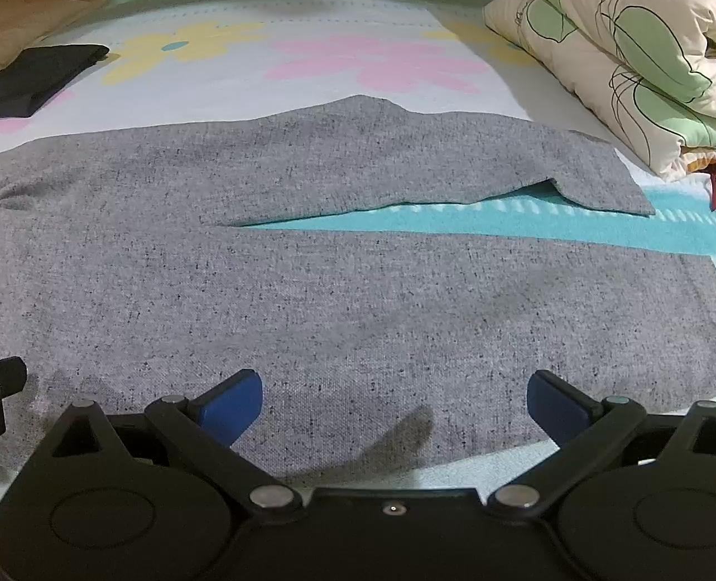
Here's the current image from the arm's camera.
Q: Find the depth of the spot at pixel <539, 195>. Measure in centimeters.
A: 31.5 cm.
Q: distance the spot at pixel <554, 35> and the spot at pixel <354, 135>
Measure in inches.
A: 14.6 in.
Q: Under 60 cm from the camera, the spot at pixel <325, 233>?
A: Yes.
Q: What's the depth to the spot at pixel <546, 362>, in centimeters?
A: 19.4 cm.
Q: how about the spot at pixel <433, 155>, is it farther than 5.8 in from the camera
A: Yes.
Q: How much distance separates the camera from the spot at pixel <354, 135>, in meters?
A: 0.338 m.
